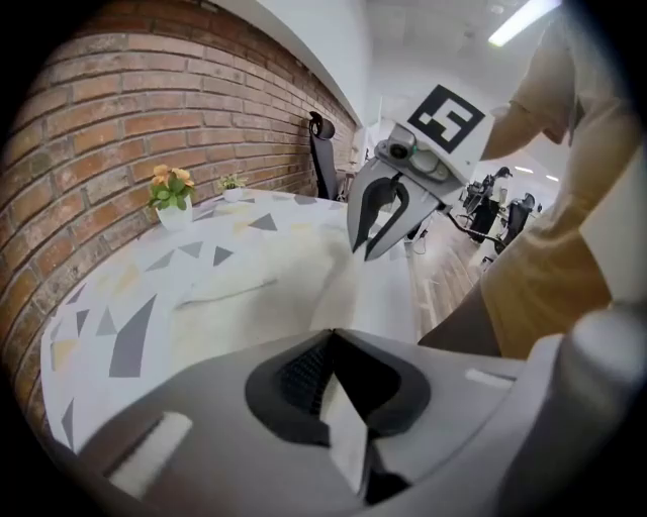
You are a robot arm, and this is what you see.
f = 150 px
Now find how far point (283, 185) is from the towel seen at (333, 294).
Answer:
84.0 cm
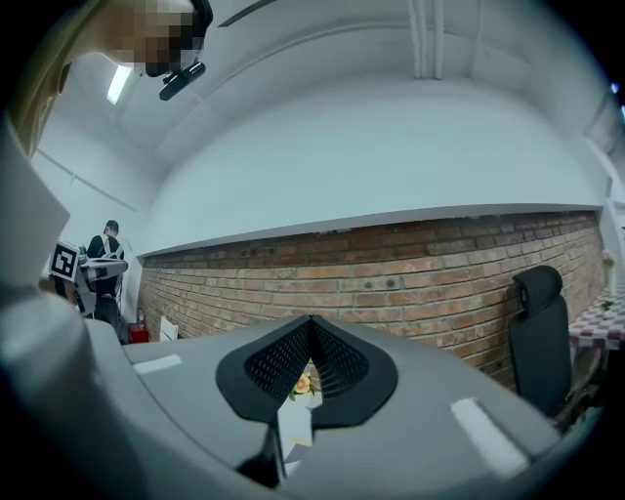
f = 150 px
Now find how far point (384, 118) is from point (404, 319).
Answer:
95.1 cm
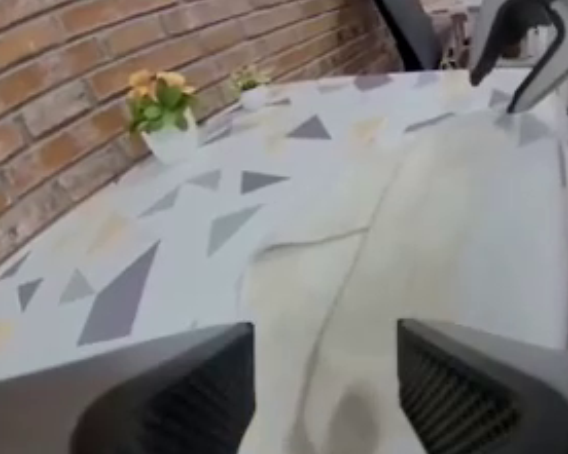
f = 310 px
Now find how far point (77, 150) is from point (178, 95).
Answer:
20.6 cm
